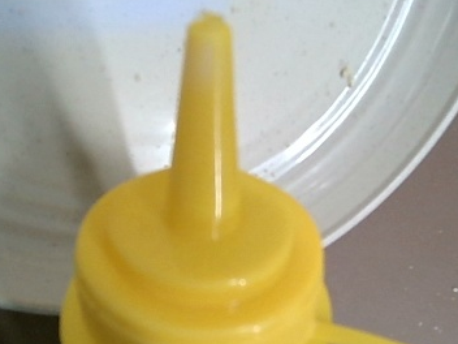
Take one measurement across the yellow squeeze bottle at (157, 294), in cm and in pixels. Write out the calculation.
True size ≈ 5.5 cm
Edge pixels: (61, 338), (315, 225)
Size in the image = √((315 − 61)² + (338 − 225)²) = 278 px
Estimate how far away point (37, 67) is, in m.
0.12
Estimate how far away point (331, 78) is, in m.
0.15
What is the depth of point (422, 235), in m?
0.21
